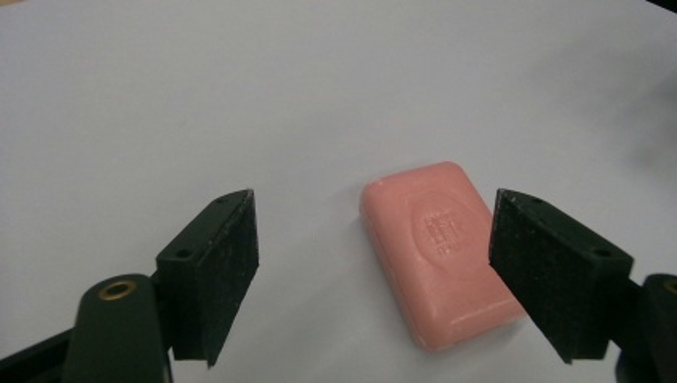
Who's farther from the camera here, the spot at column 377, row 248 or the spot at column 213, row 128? Probably the spot at column 213, row 128.
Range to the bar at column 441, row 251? It's roughly 0.144 metres from the lens.
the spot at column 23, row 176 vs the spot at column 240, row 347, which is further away It's the spot at column 23, row 176.
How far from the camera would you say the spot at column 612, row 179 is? The spot at column 612, row 179 sits about 0.204 metres away.
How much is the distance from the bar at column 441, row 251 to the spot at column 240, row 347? Estimated: 0.094 metres.
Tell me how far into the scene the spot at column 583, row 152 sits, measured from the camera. Close to 0.215 metres.
